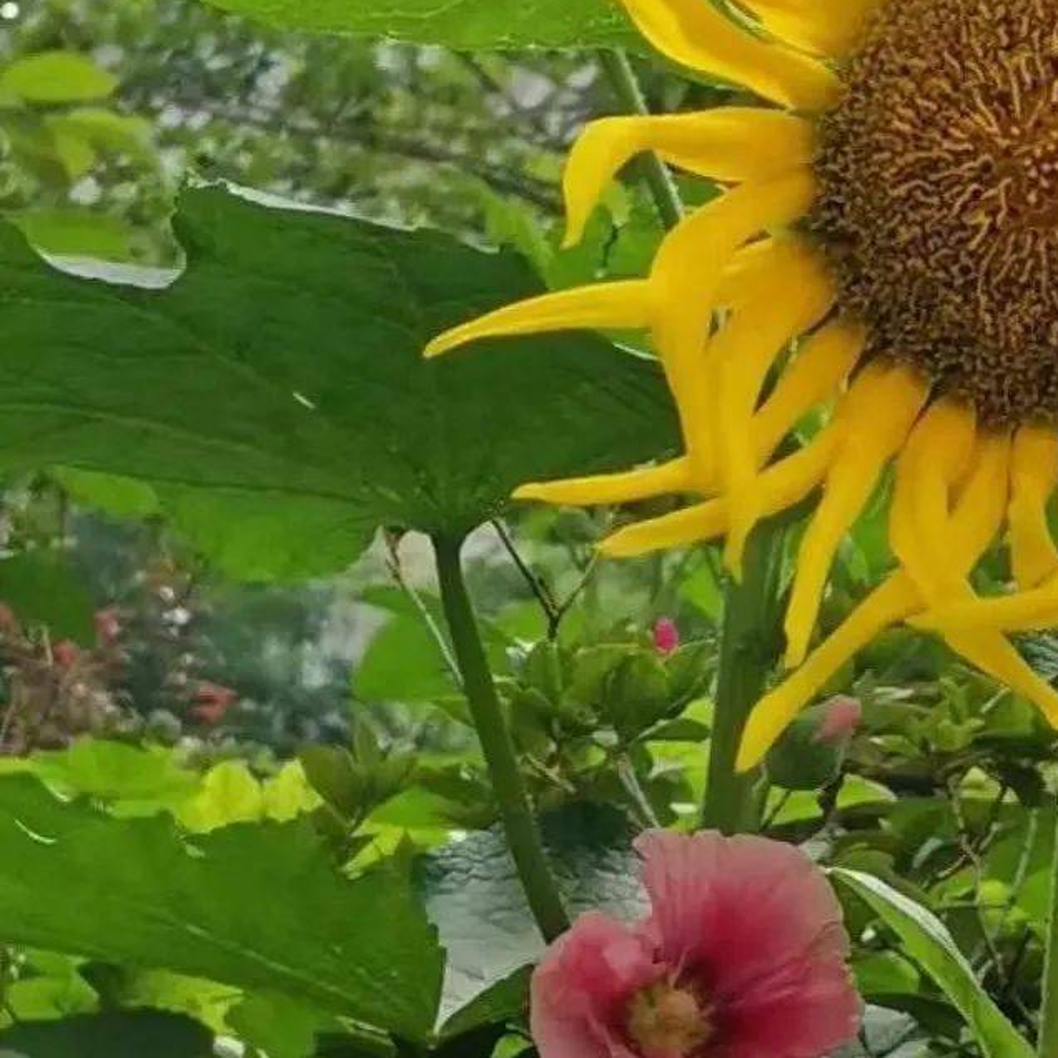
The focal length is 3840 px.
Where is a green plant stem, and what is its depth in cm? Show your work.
Location: (494, 741)
Opposite edges: (435, 538), (553, 939)
Size in pixels = √((553 − 435)² + (939 − 538)²) = 418 px
Actual size ≈ 9.2 cm
Depth = focal length × actual size ÷ size in pixels = 3840 × 9.2 ÷ 418 = 84.5 cm
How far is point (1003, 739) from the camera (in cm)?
99.5
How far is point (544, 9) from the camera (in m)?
0.781
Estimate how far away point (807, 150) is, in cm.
73.6
